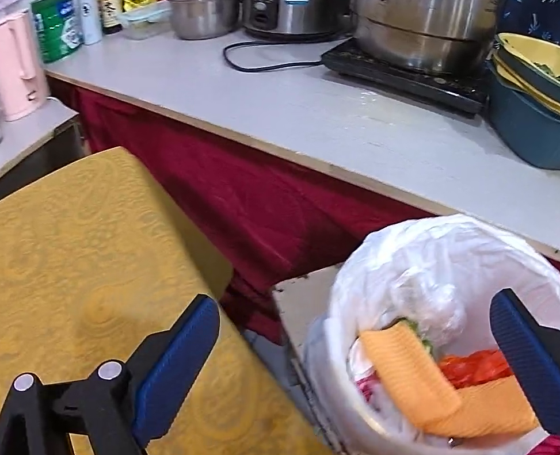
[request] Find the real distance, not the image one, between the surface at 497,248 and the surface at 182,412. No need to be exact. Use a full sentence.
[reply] The estimated distance from the surface at 182,412 to the surface at 497,248 is 34 cm.
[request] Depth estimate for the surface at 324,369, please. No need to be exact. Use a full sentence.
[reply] In this image, the depth of the surface at 324,369 is roughly 27 cm.
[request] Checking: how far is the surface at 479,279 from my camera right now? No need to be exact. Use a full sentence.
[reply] From the lens, the surface at 479,279 is about 36 cm away.
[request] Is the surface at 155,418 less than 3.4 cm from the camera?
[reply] no
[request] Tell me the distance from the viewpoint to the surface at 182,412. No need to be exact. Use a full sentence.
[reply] The surface at 182,412 has a depth from the camera of 25 cm.
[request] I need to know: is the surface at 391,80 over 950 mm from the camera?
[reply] no
